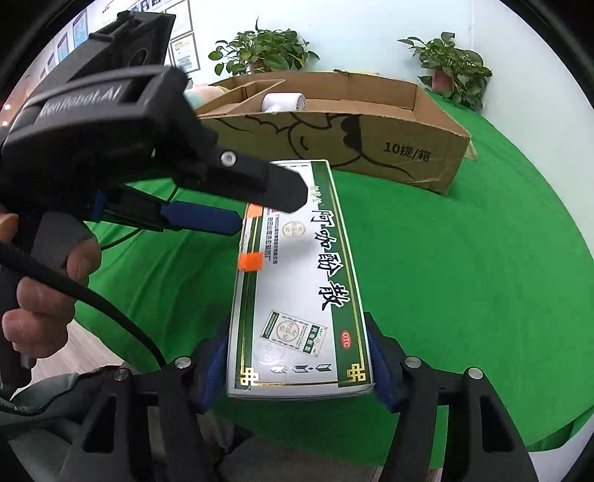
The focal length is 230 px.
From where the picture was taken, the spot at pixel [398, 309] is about 15cm away.
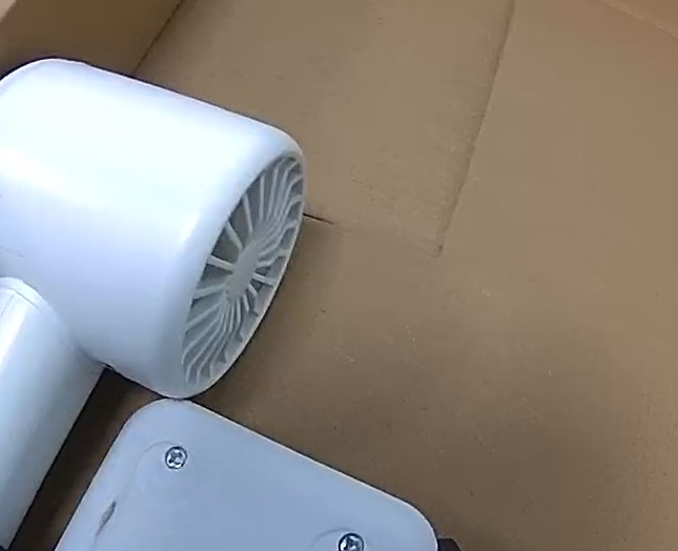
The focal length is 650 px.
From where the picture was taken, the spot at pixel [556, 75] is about 20cm away.
